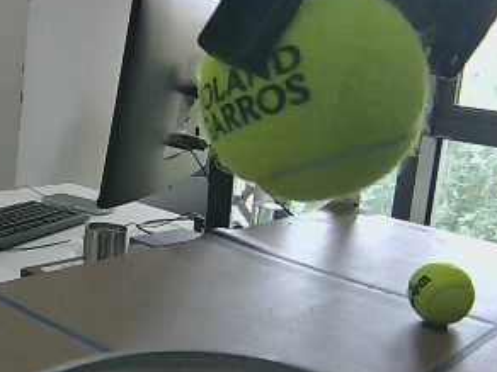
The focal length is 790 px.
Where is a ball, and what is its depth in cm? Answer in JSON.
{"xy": [315, 126], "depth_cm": 22.5}
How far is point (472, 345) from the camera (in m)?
0.79
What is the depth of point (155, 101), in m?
1.17
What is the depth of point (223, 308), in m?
0.84
